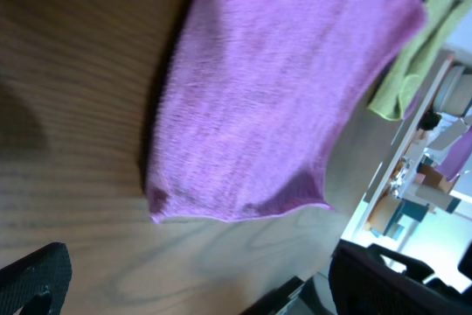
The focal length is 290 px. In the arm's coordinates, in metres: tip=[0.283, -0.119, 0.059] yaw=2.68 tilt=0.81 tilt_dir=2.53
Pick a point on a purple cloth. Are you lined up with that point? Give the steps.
Purple cloth: at (279, 60)
Where the gripper would land if lowered straight down: (88, 171)
Gap right in the picture ≈ 0.157 m
Gap up in the picture ≈ 0.028 m
Picture right, in the arm's axes = (cos(yaw), sin(yaw)) = (cos(2.68), sin(2.68)) = (-0.895, 0.445)
Picture up, in the arm's axes = (-sin(yaw), cos(yaw)) = (-0.445, -0.895)
Move = gap right × picture right + gap up × picture up = 0.157 × (-0.895, 0.445) + 0.028 × (-0.445, -0.895) = (-0.153, 0.045) m
Goal = tip + move = (0.283, -0.119) + (-0.153, 0.045) = (0.130, -0.074) m
Length of the move = √((-0.153)² + 0.045²) = 0.159 m
Lined up (within 0.02 m)? 0.159 ≥ 0.02, so no
